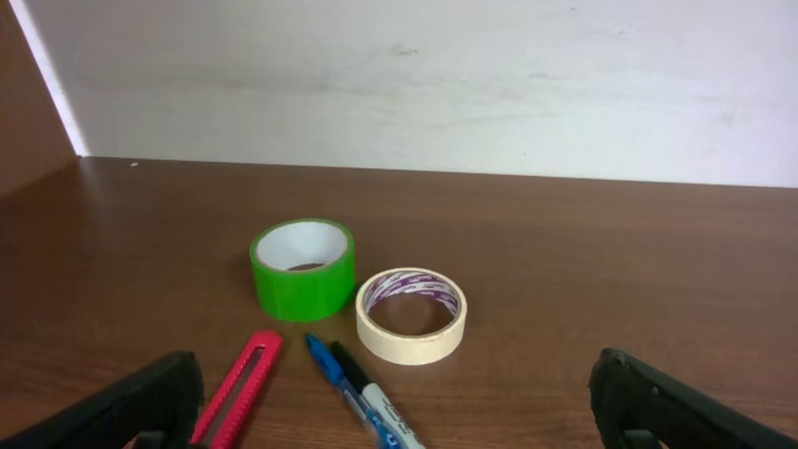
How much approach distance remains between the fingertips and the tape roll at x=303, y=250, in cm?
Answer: 26.9
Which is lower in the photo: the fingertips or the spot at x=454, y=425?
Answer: the spot at x=454, y=425
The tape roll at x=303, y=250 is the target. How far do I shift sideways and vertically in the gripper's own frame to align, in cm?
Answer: 9.3 left, then 12.1 down
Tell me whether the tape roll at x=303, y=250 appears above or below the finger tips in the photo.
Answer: above
